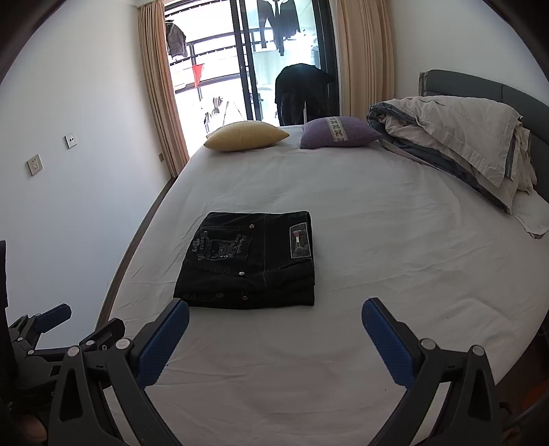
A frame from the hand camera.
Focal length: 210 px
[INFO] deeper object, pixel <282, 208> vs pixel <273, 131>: pixel <273, 131>
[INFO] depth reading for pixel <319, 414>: 20.1 cm
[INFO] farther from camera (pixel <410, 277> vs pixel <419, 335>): pixel <410, 277>
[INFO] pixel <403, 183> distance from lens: 68.5 cm
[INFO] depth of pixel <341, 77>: 213.6 cm
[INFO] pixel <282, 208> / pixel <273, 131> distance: 65.9 cm
